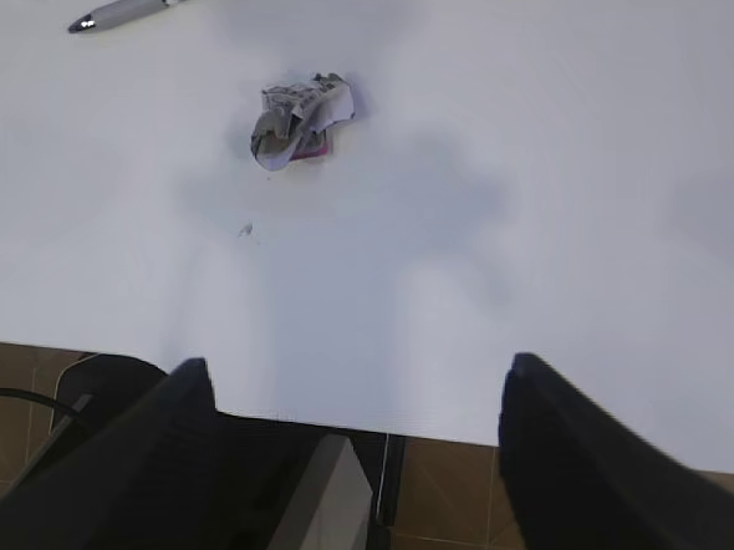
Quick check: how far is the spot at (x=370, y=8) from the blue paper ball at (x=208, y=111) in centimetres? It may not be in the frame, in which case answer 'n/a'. n/a
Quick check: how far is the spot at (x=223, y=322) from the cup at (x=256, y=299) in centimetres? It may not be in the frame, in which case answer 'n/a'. n/a
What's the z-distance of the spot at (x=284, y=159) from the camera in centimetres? 29.5
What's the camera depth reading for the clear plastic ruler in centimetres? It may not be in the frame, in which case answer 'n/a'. n/a
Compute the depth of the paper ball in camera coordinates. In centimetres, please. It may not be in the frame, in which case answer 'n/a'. 29.0
